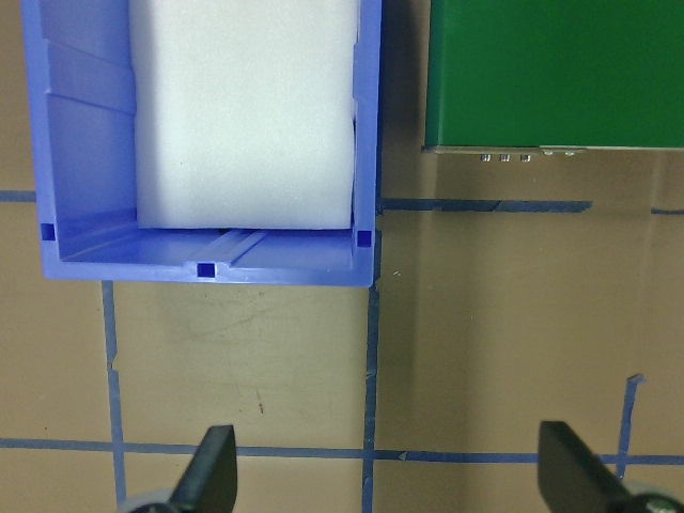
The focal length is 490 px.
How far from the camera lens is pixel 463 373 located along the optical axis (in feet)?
1.492

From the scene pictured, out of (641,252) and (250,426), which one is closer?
(641,252)

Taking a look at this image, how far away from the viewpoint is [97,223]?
34.0cm

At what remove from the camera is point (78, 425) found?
47.7 centimetres

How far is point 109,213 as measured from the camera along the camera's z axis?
0.357m

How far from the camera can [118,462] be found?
48.4 centimetres

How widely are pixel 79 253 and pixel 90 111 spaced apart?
95mm

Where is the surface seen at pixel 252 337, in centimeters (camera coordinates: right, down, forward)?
(-8.6, 7.4, 45.4)

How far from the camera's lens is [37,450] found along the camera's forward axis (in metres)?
0.484

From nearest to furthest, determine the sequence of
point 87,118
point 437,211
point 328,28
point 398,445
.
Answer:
point 87,118, point 328,28, point 437,211, point 398,445

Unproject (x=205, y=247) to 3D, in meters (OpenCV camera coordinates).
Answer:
(-0.101, -0.007, 0.355)

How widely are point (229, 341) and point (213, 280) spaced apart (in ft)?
0.568

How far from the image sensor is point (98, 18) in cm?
33.4

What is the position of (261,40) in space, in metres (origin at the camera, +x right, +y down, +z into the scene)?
(-0.064, -0.164, 0.373)

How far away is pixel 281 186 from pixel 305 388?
0.193 metres

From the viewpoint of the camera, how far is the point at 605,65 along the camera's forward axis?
334 millimetres

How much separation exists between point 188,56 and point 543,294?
0.354 m

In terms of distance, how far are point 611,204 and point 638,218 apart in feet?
0.087

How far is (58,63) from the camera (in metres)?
0.292

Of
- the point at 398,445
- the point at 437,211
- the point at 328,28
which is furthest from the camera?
the point at 398,445

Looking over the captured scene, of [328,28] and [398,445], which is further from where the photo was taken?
[398,445]

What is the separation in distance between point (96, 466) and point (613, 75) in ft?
1.838
